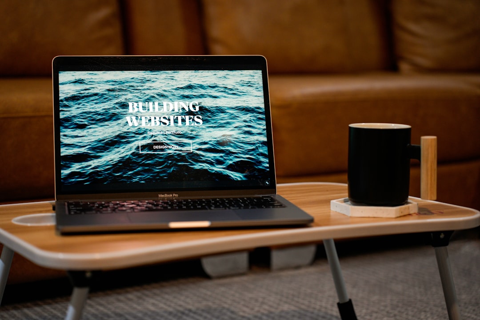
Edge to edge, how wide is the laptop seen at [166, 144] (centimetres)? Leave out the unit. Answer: 30.4
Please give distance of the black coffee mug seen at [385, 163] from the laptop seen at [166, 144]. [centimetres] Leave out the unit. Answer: 30.2
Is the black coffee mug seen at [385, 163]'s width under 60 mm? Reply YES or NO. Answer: NO
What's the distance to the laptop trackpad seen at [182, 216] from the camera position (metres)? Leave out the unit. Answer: 1.005
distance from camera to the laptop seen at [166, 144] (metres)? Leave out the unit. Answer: 1.146
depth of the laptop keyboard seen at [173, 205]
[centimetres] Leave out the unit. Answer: 106.2
